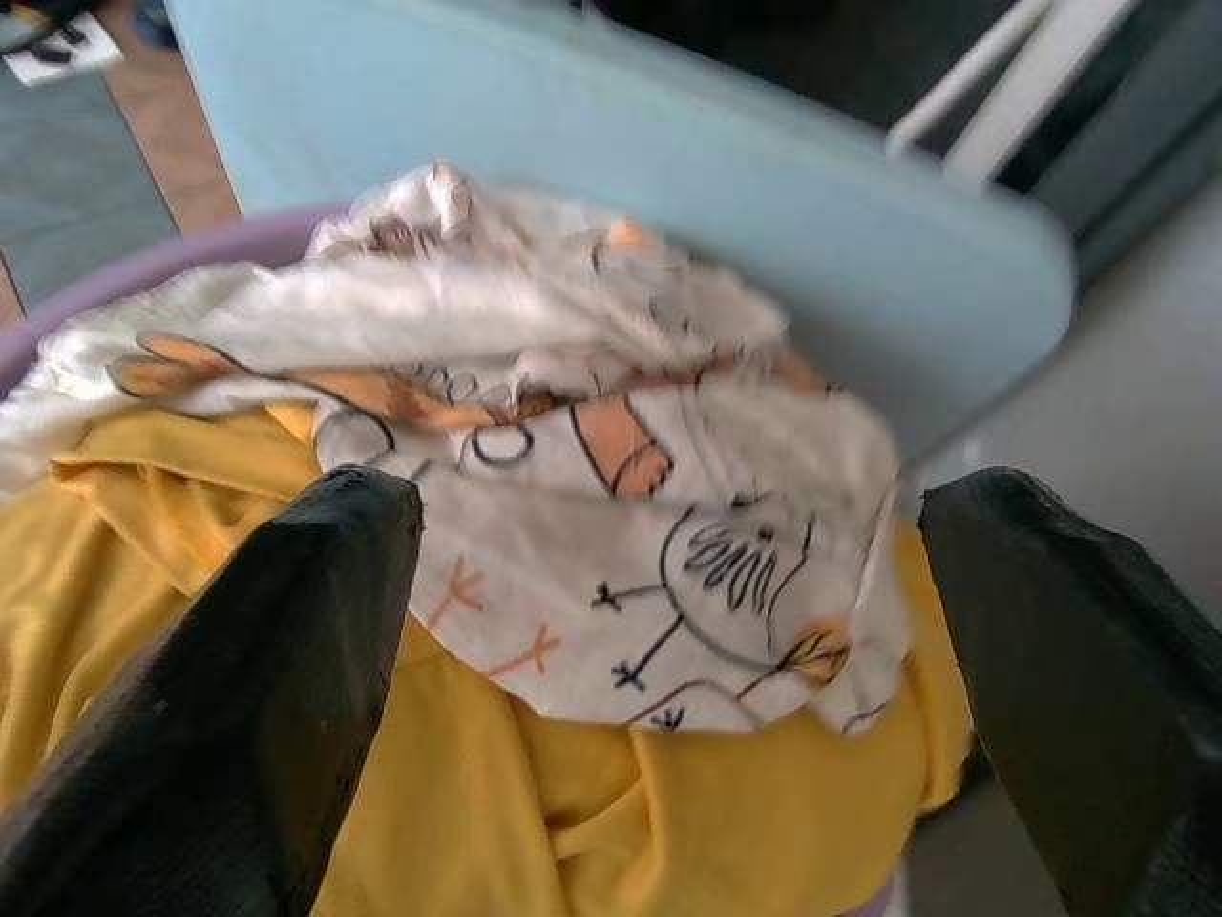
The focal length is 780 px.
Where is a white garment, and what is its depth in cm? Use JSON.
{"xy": [684, 581], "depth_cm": 16.6}
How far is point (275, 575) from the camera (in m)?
0.070
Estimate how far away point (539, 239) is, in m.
0.256
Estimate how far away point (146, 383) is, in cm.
18.0
